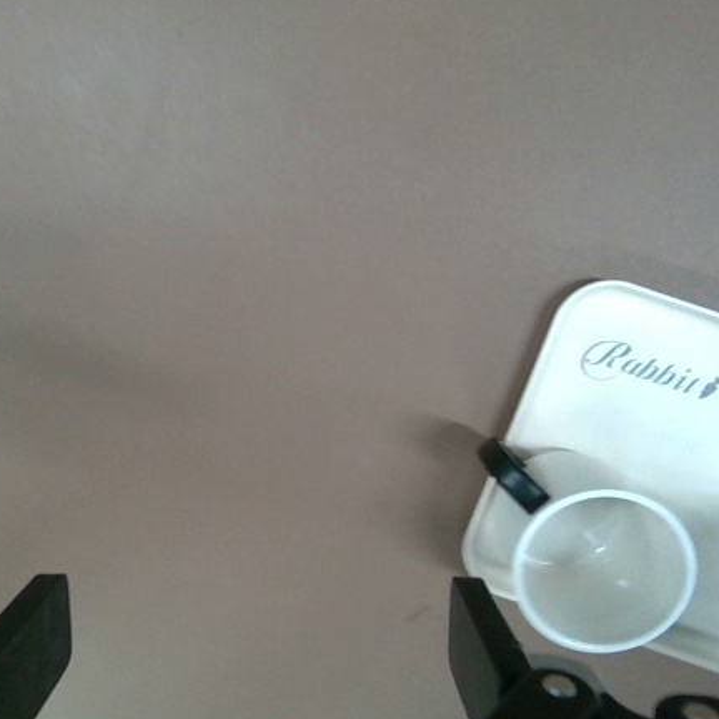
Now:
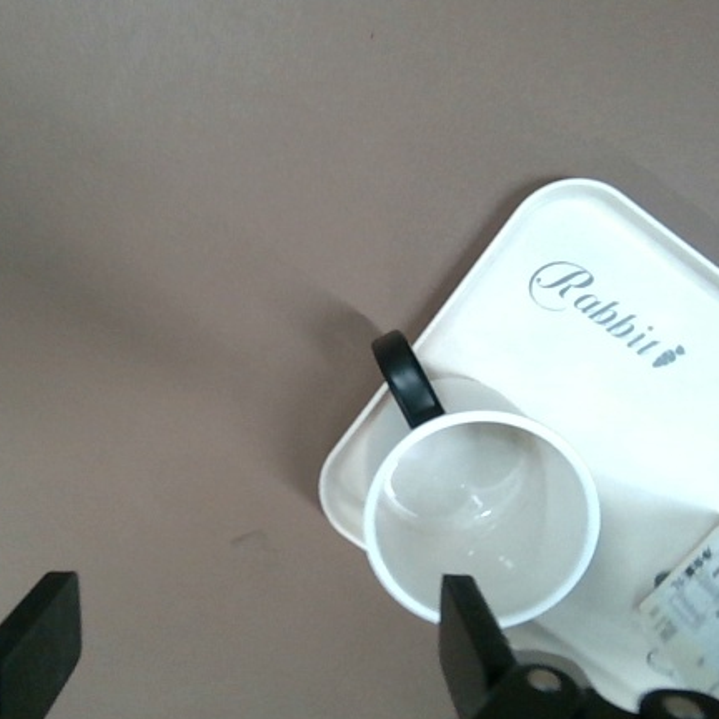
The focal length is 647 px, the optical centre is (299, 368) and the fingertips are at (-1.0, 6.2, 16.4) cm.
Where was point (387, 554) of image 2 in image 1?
[535, 601]
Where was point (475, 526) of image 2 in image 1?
[595, 560]
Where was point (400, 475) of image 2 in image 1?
[532, 541]
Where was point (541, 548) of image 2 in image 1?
[655, 566]
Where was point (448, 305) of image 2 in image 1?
[524, 399]
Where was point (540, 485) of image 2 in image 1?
[637, 516]
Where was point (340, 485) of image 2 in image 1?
[481, 555]
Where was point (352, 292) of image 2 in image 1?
[445, 409]
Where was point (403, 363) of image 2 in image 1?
[506, 467]
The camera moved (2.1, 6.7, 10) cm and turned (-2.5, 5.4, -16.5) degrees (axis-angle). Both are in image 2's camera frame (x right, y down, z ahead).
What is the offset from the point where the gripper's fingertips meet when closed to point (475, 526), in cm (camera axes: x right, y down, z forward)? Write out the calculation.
In image 1: (595, 560)
Lens distortion: small
Corrected for the turn = (595, 560) rotated by (2.5, -5.4, 16.5) degrees = (463, 588)
Shift in y = 588 - 526 = 62 px
Pixels from centre = 588 - 368 = 220 px
Depth = (focal length * move down - pixels from centre * move ahead) / shift = (647 * 6.7 - 220 * 10) / 62 = (4334.9 - 2200) / 62 = 2134.9 / 62 = 34.4 cm
Right of the camera = (x - centre x) * depth / focal length = (475 - 299) * 34.4 / 647 = 9.4 cm
Down from the camera = (y - centre y) * depth / focal length = (526 - 368) * 34.4 / 647 = 8.4 cm
Offset = (right, down, depth) - fingertips = (9.4, 8.4, 34.4) - (-1.0, 6.2, 16.4) = (10.4, 2.2, 18.0) cm
Between the fingers? no
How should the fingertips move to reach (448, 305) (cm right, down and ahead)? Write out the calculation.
In image 1: (524, 399)
Lens distortion: small
Corrected for the turn = (524, 399) rotated by (2.5, -5.4, 16.5) degrees = (444, 423)
Shift in y = 423 - 305 = 118 px
Pixels from centre = 423 - 368 = 55 px
Depth = (focal length * move down - pixels from centre * move ahead) / shift = (647 * 6.7 - 55 * 10) / 118 = (4334.9 - 550) / 118 = 3784.9 / 118 = 32.1 cm
Right of the camera = (x - centre x) * depth / focal length = (448 - 299) * 32.1 / 647 = 7.4 cm
Down from the camera = (y - centre y) * depth / focal length = (305 - 368) * 32.1 / 647 = -3.1 cm
Offset = (right, down, depth) - fingertips = (7.4, -3.1, 32.1) - (-1.0, 6.2, 16.4) = (8.4, -9.3, 15.7) cm
Between the fingers? no
